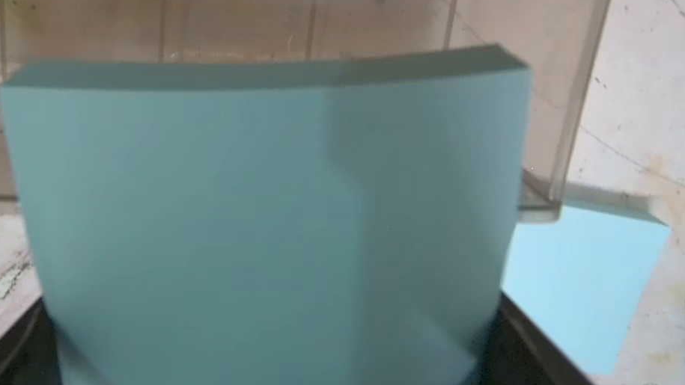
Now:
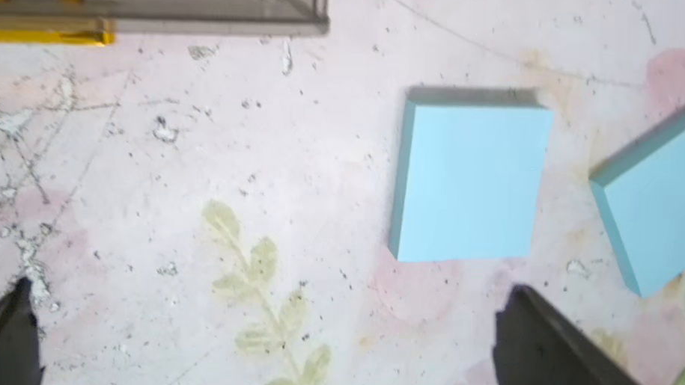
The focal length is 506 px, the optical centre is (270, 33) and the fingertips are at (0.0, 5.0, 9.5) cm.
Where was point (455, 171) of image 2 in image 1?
[550, 272]
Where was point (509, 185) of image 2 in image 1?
[605, 298]
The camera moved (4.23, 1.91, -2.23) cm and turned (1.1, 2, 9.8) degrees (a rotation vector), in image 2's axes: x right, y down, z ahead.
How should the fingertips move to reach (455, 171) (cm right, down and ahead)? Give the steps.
In image 1: (550, 272)
Lens distortion: small
Corrected for the turn = (550, 272) rotated by (-1.1, -2, -9.8) degrees = (566, 230)
Parallax in x = 566 - 455 = 111 px
Pixels from centre = 566 - 270 = 296 px
Depth = (focal length * move right - pixels from centre * move ahead) / parallax = (506 * 4.23 - 296 * (-2.23)) / 111 = (2140.38 - (-660.08)) / 111 = 2800.46 / 111 = 25.2 cm
Right of the camera: about 9.3 cm
Down from the camera: about 6.4 cm
From the fingertips = (right, down, depth) - fingertips = (9.3, 6.4, 25.2) - (0.0, 5.0, 9.5) = (9.3, 1.4, 15.7) cm
Would closing now pinch that exact spot? no
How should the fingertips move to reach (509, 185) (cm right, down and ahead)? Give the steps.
In image 1: (605, 298)
Lens distortion: small
Corrected for the turn = (605, 298) rotated by (-1.1, -2, -9.8) degrees = (623, 245)
Parallax in x = 623 - 509 = 114 px
Pixels from centre = 623 - 270 = 353 px
Depth = (focal length * move right - pixels from centre * move ahead) / parallax = (506 * 4.23 - 353 * (-2.23)) / 114 = (2140.38 - (-787.19)) / 114 = 2927.57 / 114 = 25.7 cm
Right of the camera: about 12.2 cm
Down from the camera: about 7.2 cm
From the fingertips = (right, down, depth) - fingertips = (12.2, 7.2, 25.7) - (0.0, 5.0, 9.5) = (12.2, 2.2, 16.2) cm
Would closing now pinch that exact spot? no
